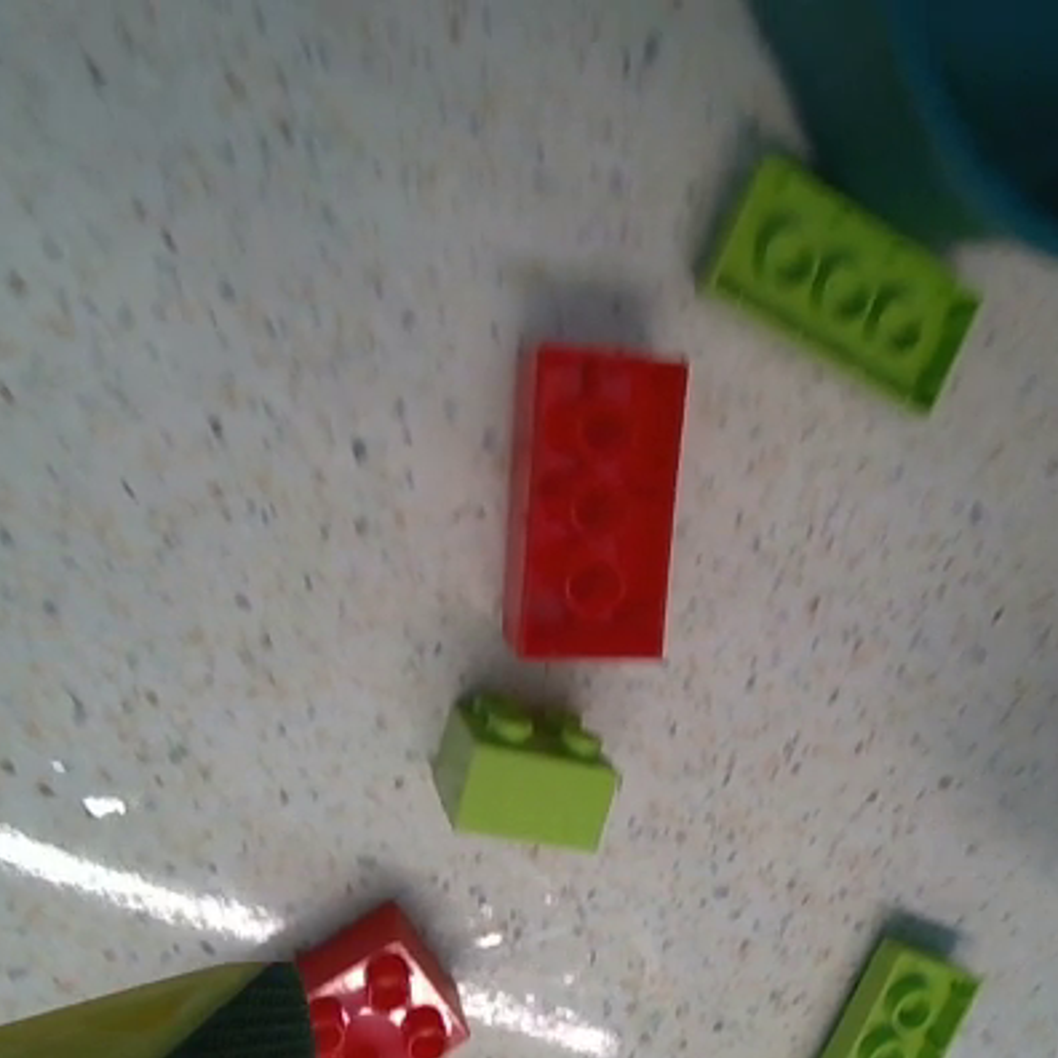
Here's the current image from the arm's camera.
Would the horizontal pixel coordinate of the centre be larger than that of the flat green brick at pixel (880, 1045)?
no
If a wiper moved rightward across the whole photo, which would it pass later, the long red brick at pixel (594, 500) or the flat green brick at pixel (880, 1045)?
the flat green brick
If the photo is revealed on screen with a downward wipe, which of the long red brick at pixel (594, 500) or the flat green brick at pixel (880, 1045) shows up first?
the long red brick
A person stands in front of the camera, facing it. Which of their hands, right or left, is farther from the green plate at pixel (842, 279)?
right
